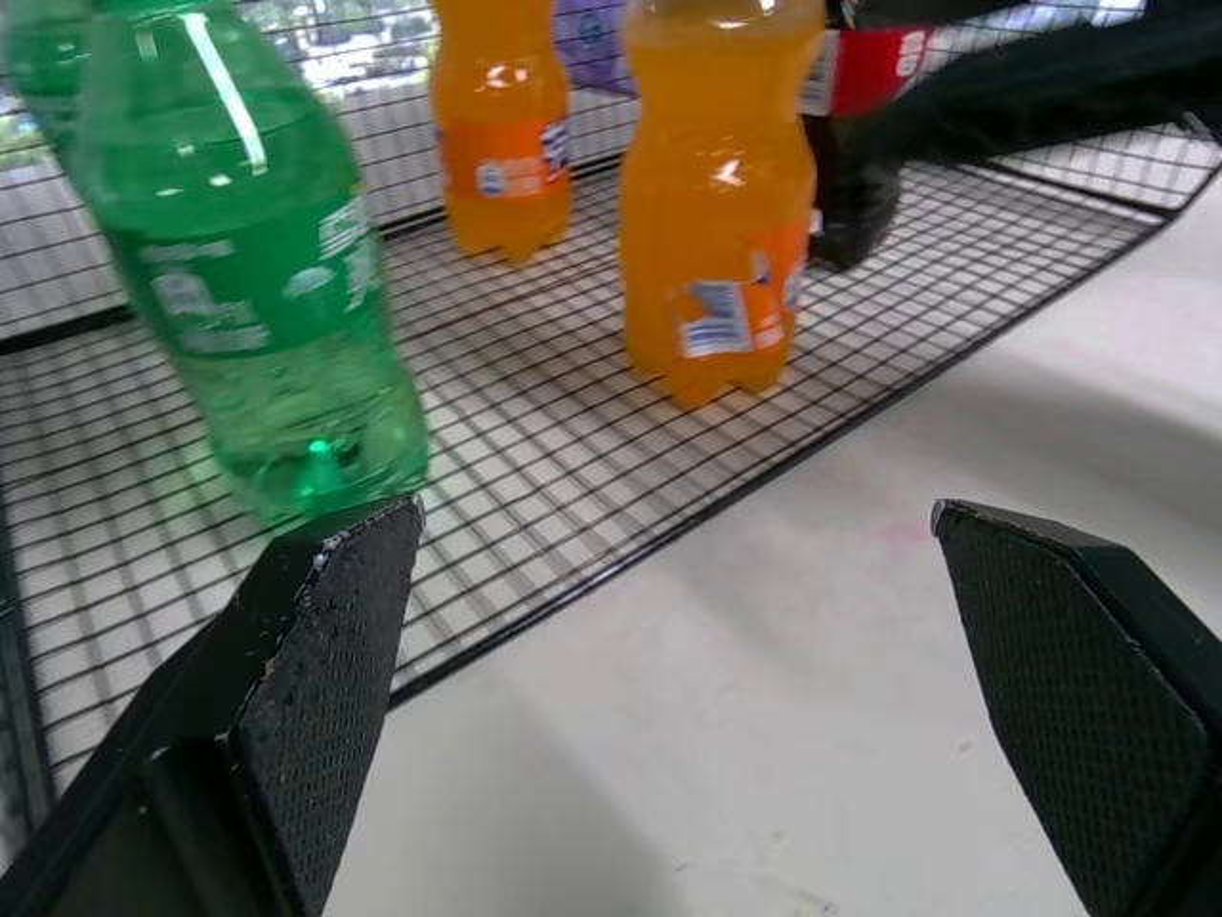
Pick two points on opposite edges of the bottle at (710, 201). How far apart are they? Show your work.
True size: about 5.8 cm
Edges: (621, 199), (808, 205)
Size in the image = sqrt((808 - 621)^2 + (205 - 199)^2) = 187 px
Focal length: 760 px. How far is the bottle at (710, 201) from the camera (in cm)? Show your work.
Depth = focal length * true size / size in the image = 760 * 5.8 / 187 = 23.6 cm
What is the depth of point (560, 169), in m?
0.34
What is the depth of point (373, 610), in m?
0.08
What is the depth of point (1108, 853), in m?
0.07
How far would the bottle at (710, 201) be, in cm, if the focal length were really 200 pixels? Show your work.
Depth = focal length * true size / size in the image = 200 * 5.8 / 187 = 6.2 cm
